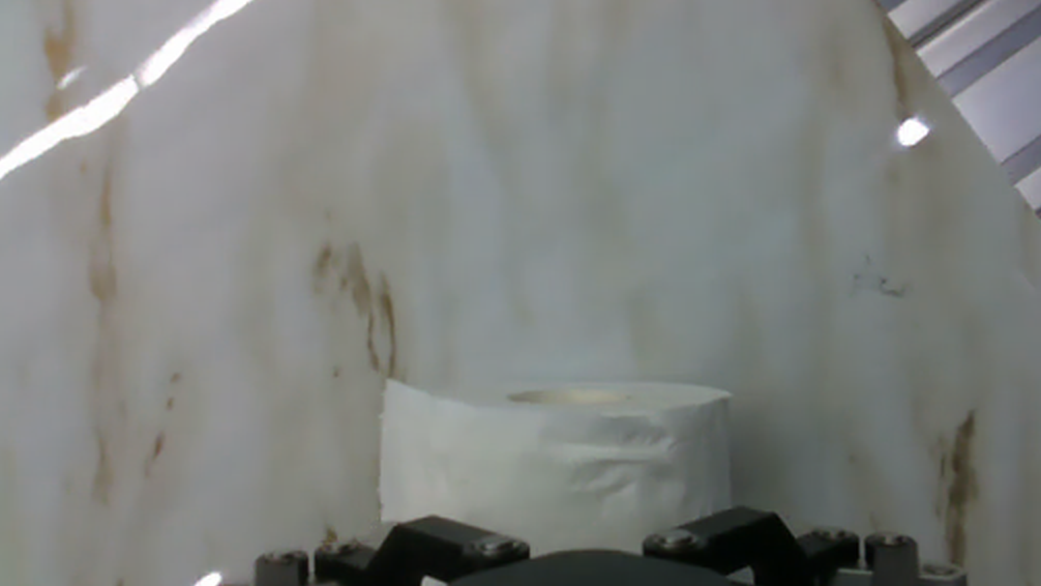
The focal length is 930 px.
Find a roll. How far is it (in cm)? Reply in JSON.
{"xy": [576, 464], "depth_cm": 24.9}
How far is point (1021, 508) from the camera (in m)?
0.345
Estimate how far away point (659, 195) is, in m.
0.354
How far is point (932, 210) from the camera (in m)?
0.350
